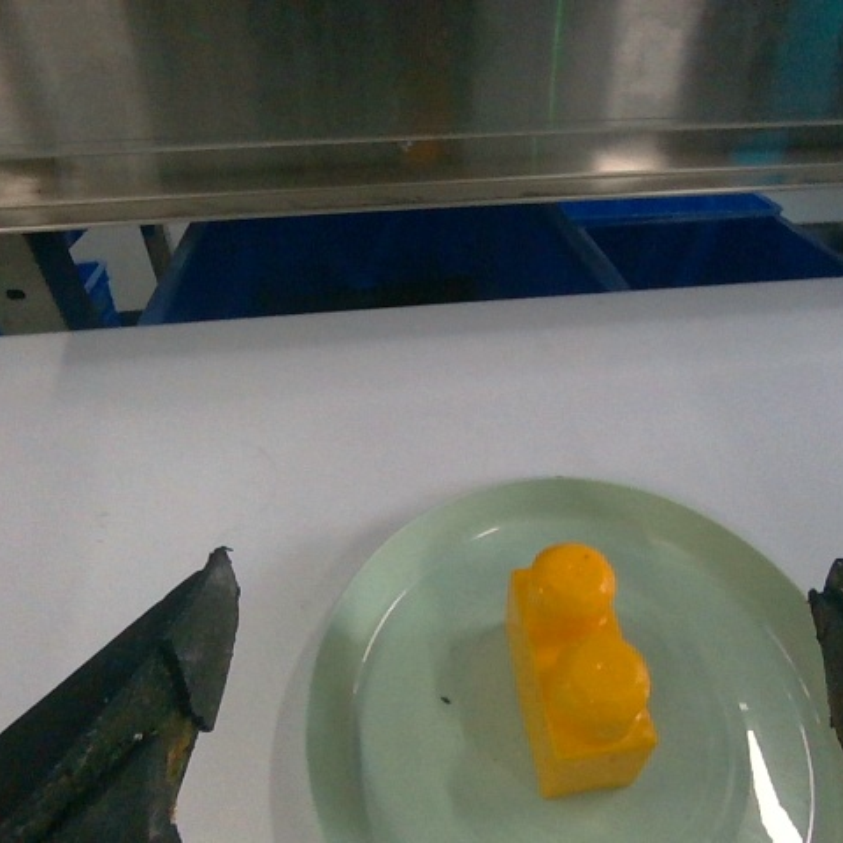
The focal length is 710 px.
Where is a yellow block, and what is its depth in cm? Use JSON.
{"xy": [580, 675], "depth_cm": 19.4}
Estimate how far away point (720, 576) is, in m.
0.272
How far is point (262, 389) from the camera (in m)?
0.359
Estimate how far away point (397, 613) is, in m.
0.260
